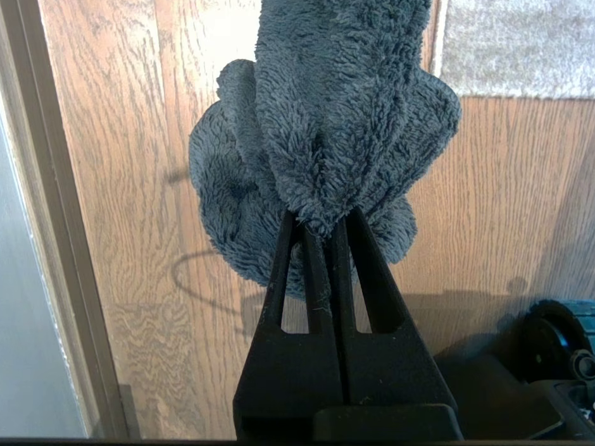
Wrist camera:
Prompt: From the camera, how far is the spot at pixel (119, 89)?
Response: 44.1 centimetres

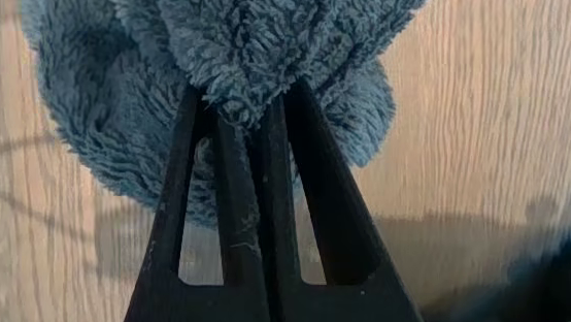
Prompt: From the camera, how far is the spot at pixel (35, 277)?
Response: 56.1 centimetres

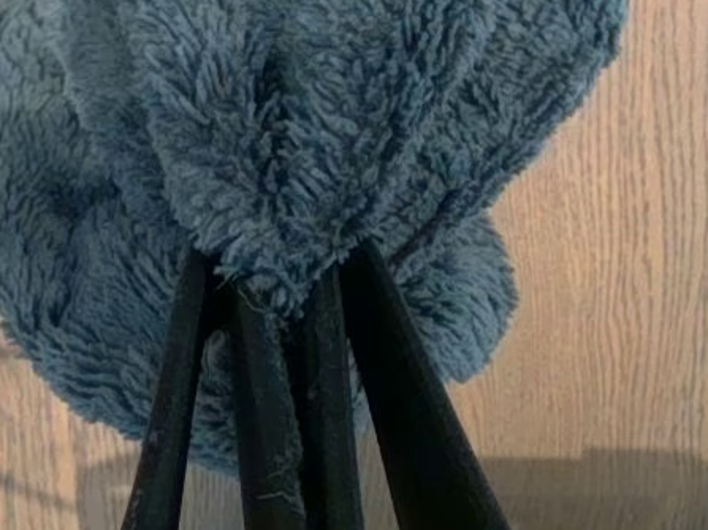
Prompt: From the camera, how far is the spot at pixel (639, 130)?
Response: 50.1 centimetres

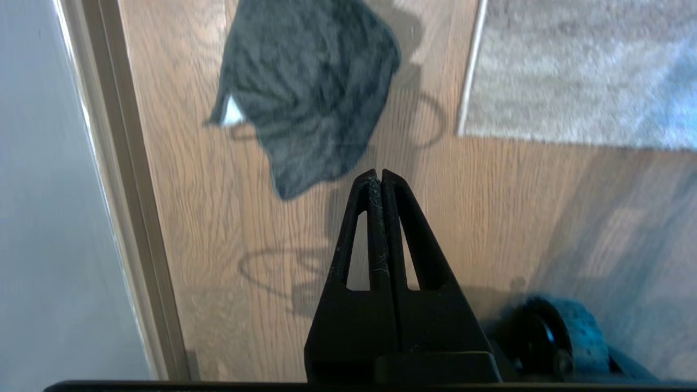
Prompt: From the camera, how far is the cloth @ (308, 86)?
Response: 42.6 centimetres

